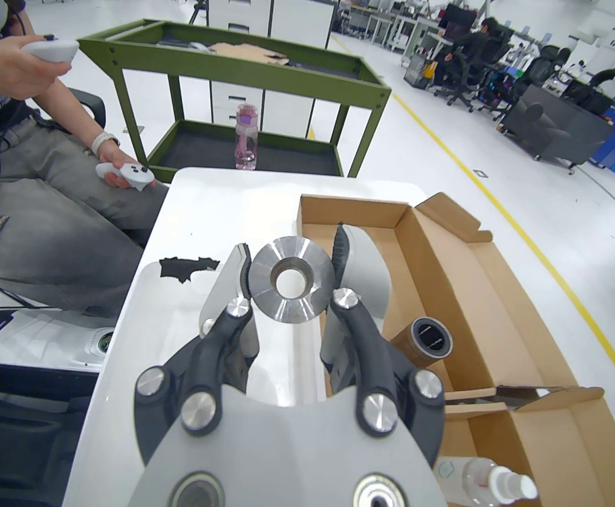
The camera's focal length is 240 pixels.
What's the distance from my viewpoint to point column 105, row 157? approx. 52.2 centimeters
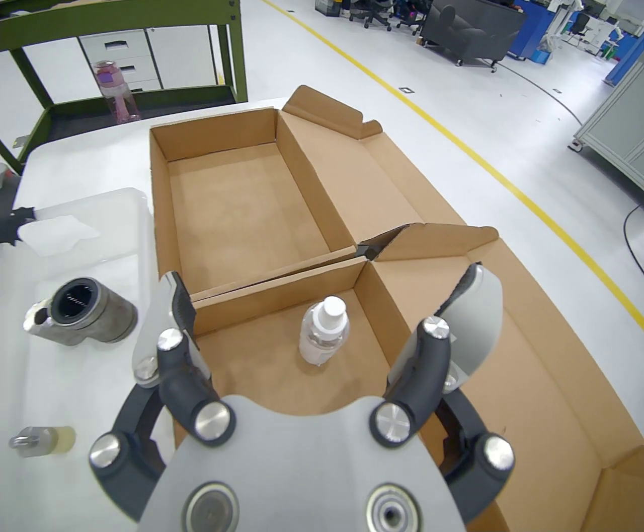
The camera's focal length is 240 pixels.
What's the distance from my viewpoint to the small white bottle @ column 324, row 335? approx. 18.2 centimeters
